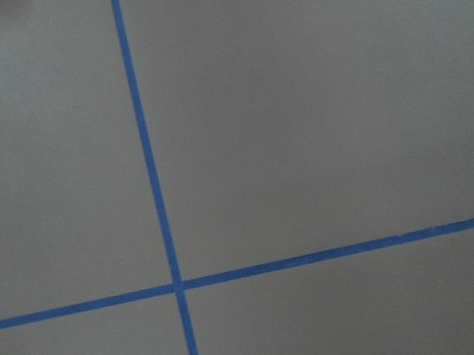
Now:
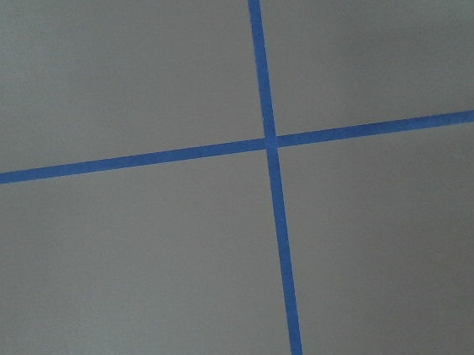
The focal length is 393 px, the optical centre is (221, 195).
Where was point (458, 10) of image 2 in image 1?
[440, 28]
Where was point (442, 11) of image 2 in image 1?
[425, 29]
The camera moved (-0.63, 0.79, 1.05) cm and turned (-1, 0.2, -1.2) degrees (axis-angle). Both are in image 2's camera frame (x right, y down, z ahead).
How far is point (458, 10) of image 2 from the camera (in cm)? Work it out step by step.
In image 1: (440, 28)
Lens distortion: small
Without the rotation = (440, 28) rotated by (1, -0.2, 1.2) degrees = (443, 25)
Parallax in x = 443 - 458 = -15 px
Pixels from centre = 443 - 221 = 222 px
Depth = (focal length × move right - pixels from centre × move ahead) / parallax = (393 × (-0.63) - 222 × 1.05) / (-15) = (-247.59 - 233.1) / (-15) = -480.69 / (-15) = 32.0 cm
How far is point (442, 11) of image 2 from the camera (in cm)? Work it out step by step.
In image 1: (425, 29)
Lens distortion: small
Without the rotation = (425, 29) rotated by (1, -0.2, 1.2) degrees = (428, 26)
Parallax in y = 26 - 11 = 15 px
Pixels from centre = 26 - 195 = -169 px
Depth = (focal length × move down - pixels from centre × move ahead) / parallax = (393 × 0.79 - (-169) × 1.05) / 15 = (310.47 - (-177.45)) / 15 = 487.92 / 15 = 32.5 cm
